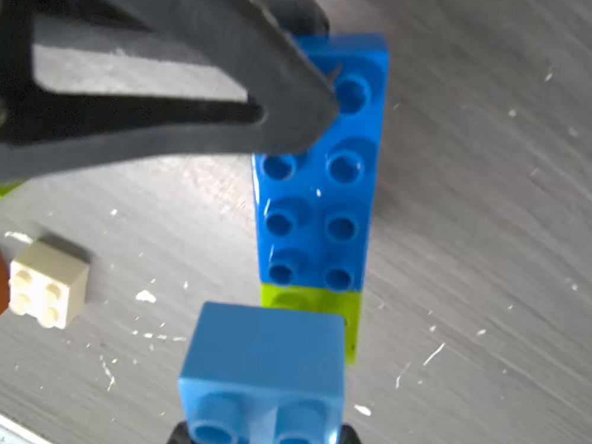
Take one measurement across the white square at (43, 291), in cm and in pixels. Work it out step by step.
Real size ≈ 3.6 cm
Endpoints: (32, 315), (62, 251)
Size in pixels = √((62 − 32)² + (315 − 251)²) = 71 px
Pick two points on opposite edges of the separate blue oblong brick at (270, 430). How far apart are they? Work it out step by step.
Real size ≈ 2.9 cm
Endpoints: (188, 422), (337, 437)
Size in pixels = √((337 − 188)² + (437 − 422)²) = 150 px
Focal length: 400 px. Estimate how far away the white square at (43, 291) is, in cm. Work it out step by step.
Depth = focal length × real size / size in pixels = 400 × 3.6 / 71 = 20.3 cm
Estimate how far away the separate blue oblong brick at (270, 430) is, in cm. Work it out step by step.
Depth = focal length × real size / size in pixels = 400 × 2.9 / 150 = 7.7 cm
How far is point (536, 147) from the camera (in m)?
0.142
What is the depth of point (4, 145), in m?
0.071
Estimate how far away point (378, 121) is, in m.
0.087
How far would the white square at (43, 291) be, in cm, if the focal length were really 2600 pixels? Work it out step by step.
Depth = focal length × real size / size in pixels = 2600 × 3.6 / 71 = 131.8 cm
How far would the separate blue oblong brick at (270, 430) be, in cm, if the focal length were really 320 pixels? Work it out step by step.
Depth = focal length × real size / size in pixels = 320 × 2.9 / 150 = 6.2 cm
